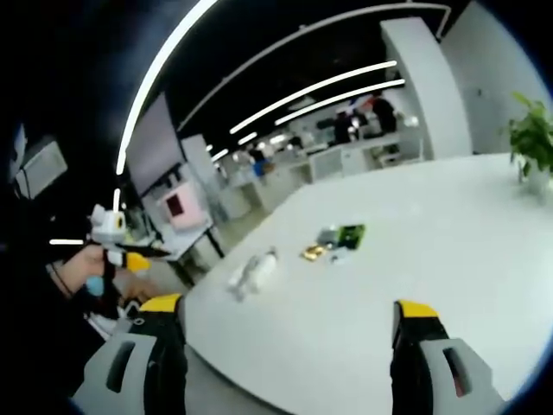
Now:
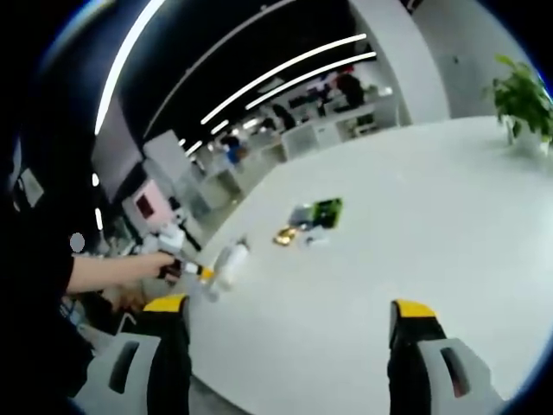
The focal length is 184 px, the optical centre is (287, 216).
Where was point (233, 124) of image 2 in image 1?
[261, 137]
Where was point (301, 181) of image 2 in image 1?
[328, 204]
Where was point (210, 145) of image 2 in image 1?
[235, 155]
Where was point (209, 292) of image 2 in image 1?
[236, 294]
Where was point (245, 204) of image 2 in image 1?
[271, 219]
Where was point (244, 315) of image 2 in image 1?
[270, 316]
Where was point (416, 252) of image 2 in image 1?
[424, 276]
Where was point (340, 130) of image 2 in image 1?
[365, 158]
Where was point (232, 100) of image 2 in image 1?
[262, 114]
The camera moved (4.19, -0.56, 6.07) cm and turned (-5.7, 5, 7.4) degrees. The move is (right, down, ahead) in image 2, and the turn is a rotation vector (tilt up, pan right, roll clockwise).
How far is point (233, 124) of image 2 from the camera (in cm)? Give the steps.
Same point in image 1: (261, 137)
Lens distortion: too large to triangulate
Depth ≈ 474.3 cm
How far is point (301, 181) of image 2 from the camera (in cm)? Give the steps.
Same point in image 1: (328, 204)
Lens distortion: small
Without the rotation = (328, 204) rotated by (5.7, -5, -7.4) degrees = (309, 182)
Disparity in x = 309 - 301 = 8 px, too small to triangulate
Depth ≈ 77.4 cm
